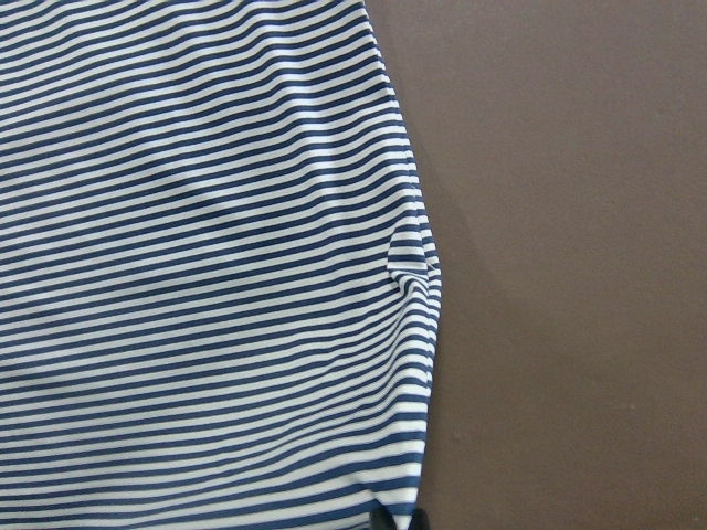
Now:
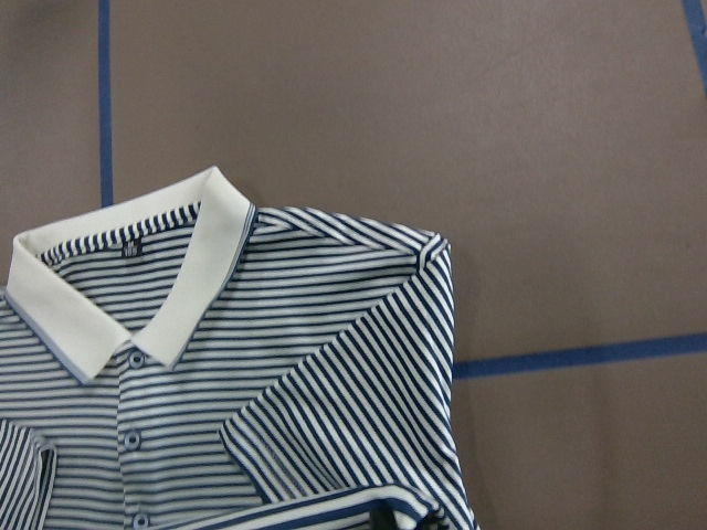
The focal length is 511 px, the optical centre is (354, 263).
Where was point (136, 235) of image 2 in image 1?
out of view
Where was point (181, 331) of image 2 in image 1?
out of view
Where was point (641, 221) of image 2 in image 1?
out of view
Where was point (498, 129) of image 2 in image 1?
out of view
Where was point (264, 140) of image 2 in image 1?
out of view
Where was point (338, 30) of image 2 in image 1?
out of view
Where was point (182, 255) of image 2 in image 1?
out of view
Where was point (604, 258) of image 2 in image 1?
out of view
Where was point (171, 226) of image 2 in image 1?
out of view
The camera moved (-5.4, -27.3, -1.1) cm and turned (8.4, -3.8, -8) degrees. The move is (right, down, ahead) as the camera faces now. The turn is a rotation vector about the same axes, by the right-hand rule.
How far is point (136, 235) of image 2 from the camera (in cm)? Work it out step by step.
In image 1: out of view, so can't triangulate
Depth ≈ 34.8 cm
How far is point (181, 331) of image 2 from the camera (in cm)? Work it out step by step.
In image 1: out of view, so can't triangulate
Depth ≈ 33.1 cm
